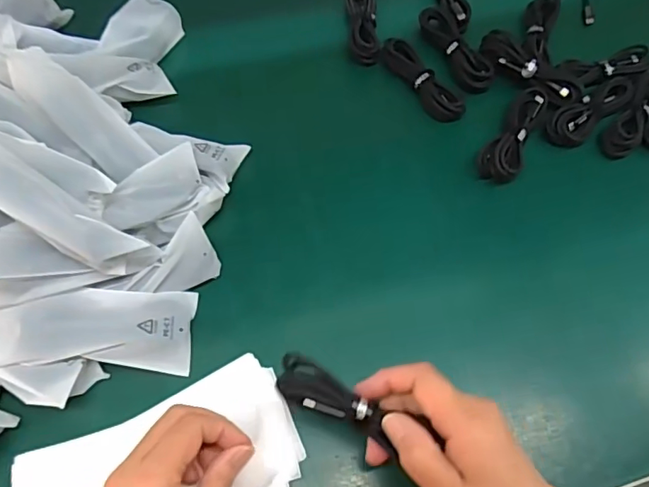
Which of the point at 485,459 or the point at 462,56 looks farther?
the point at 462,56

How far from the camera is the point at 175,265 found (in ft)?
1.28

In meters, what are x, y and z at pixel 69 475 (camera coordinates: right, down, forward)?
(-0.169, 0.154, 0.342)

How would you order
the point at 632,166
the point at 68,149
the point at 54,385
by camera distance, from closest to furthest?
the point at 54,385 < the point at 68,149 < the point at 632,166

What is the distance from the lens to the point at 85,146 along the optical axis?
407mm

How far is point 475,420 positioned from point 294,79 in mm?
377

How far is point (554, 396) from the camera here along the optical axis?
1.246 ft

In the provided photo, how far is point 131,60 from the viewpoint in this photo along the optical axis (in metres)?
0.48

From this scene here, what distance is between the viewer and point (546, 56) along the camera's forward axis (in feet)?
1.71

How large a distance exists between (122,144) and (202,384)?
0.20 m

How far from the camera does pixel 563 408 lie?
0.38m

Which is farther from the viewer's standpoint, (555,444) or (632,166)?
(632,166)

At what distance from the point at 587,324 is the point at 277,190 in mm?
282

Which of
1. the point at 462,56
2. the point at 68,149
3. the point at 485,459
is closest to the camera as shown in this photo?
the point at 485,459

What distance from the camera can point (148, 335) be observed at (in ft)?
1.21

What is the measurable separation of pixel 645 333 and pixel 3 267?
18.72 inches

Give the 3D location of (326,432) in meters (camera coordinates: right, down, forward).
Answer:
(0.002, 0.134, 0.361)

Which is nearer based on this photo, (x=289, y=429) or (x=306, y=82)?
(x=289, y=429)

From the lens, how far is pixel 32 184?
35.2cm

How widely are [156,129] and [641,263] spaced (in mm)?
432

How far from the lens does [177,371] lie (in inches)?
14.77

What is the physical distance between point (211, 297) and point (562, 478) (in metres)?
0.29

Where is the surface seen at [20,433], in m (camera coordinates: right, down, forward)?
(-0.210, 0.131, 0.357)
